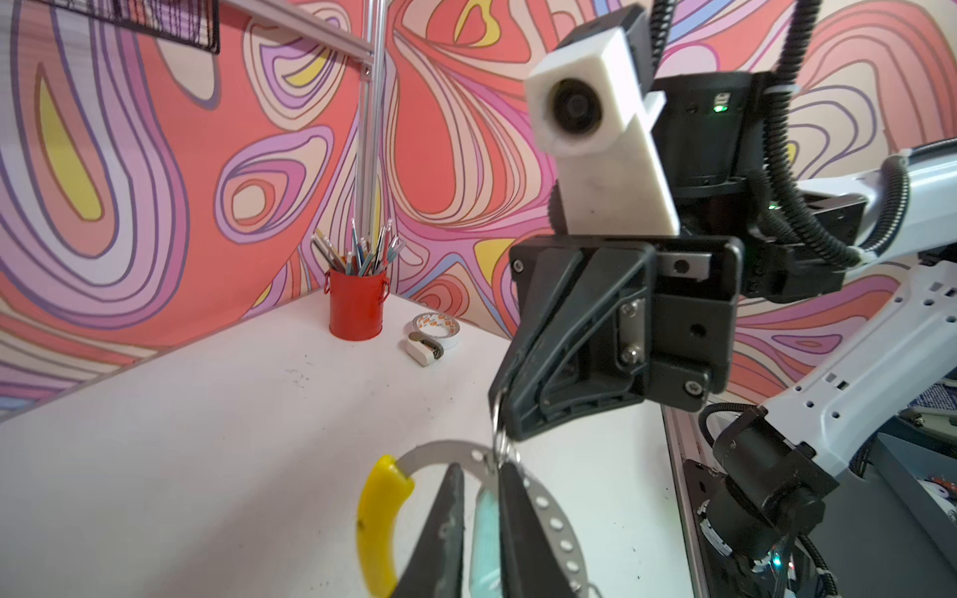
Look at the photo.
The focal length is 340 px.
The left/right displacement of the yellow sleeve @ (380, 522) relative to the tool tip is 25 mm to the left.
